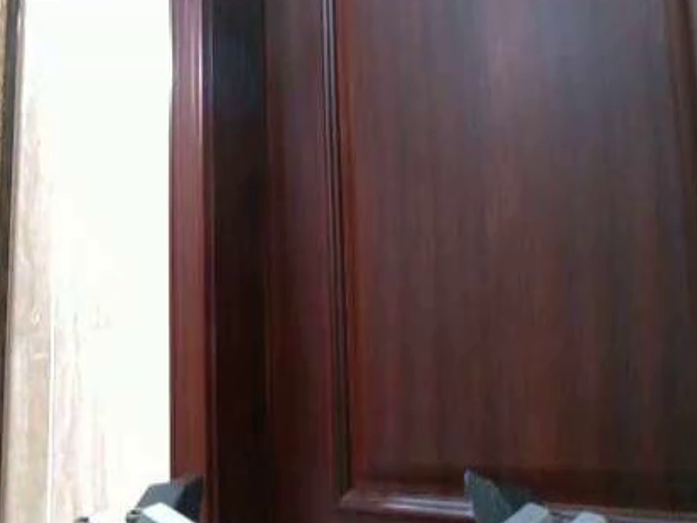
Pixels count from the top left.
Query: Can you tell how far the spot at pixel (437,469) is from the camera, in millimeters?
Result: 622 millimeters
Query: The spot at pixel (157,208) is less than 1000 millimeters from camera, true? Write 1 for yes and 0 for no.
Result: 1
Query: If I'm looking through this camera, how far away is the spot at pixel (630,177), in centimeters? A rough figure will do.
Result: 55 centimeters
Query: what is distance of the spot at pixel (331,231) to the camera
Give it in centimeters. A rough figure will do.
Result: 75 centimeters
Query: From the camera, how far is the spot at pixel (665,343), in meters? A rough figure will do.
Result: 0.51 meters
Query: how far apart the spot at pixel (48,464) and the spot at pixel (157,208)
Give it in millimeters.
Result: 429 millimeters
